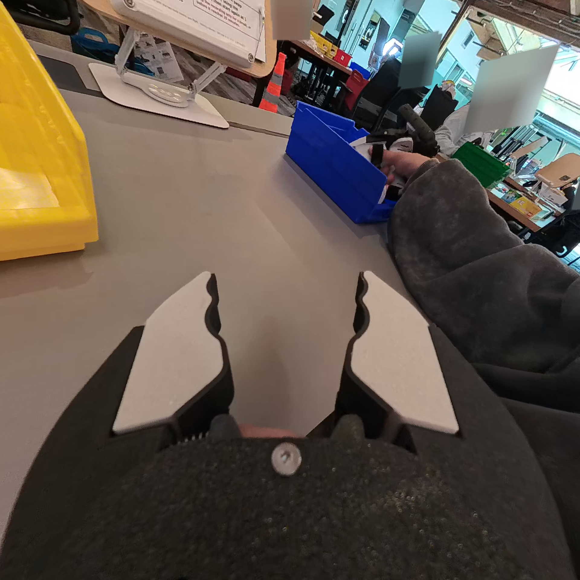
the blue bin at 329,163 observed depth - 49.0 centimetres
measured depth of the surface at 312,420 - 20.3 centimetres
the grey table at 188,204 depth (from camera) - 31.6 centimetres
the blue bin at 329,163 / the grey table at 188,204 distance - 31.0 centimetres
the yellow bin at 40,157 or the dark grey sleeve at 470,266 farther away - the dark grey sleeve
